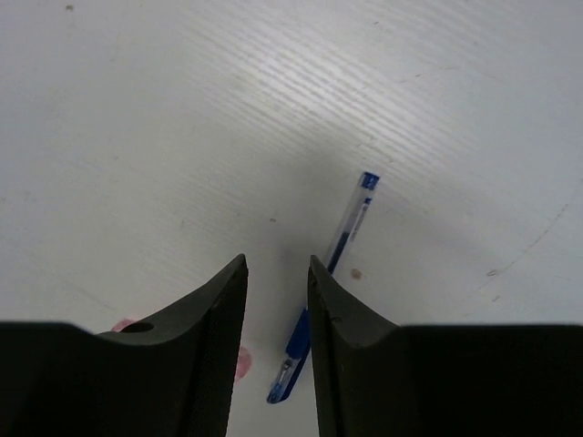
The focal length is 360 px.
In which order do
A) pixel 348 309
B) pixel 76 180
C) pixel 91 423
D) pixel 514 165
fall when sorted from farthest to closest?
pixel 76 180
pixel 514 165
pixel 348 309
pixel 91 423

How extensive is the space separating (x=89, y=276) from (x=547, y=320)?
26.9 centimetres

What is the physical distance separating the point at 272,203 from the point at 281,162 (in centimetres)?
2.3

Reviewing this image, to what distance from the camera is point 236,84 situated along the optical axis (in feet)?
0.610

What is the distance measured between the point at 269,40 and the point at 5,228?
0.193 m

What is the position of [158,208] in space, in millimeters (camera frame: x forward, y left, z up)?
(205, 77, 9)

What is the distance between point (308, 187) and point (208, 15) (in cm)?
10.1

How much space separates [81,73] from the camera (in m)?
0.192

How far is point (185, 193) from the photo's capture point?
201 mm

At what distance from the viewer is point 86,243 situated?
214 mm

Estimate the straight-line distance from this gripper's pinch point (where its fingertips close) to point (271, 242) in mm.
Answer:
54

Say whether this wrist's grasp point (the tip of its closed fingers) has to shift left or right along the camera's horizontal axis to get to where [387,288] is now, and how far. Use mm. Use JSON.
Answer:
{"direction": "right", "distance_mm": 61}

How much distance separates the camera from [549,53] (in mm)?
170

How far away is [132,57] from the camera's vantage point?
188 millimetres

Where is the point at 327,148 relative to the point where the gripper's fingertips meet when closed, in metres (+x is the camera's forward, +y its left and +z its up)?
(0.039, -0.025, 0.056)

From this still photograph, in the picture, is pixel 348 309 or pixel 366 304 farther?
pixel 366 304

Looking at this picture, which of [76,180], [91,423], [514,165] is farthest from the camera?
[76,180]

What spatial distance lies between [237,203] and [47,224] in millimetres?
118

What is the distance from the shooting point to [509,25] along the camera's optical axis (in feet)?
0.553

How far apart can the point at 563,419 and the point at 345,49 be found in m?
0.181

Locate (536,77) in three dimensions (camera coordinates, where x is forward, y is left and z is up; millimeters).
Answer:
(172, -120, 71)

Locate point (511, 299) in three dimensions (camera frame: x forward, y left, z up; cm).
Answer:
(19.7, -12.3, -4.2)

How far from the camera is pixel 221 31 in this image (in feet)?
0.593

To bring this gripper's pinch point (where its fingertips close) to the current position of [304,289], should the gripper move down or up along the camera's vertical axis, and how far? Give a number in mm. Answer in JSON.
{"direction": "down", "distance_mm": 22}

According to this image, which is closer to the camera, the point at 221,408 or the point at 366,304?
the point at 221,408

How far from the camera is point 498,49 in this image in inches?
6.74

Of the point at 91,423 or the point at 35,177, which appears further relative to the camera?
the point at 35,177
